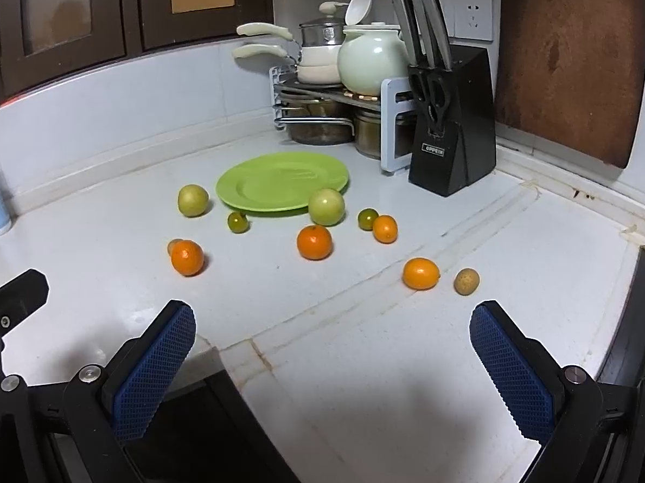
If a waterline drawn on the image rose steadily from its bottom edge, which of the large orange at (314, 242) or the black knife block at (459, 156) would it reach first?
the large orange
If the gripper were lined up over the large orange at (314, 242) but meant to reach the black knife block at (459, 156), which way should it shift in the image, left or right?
right
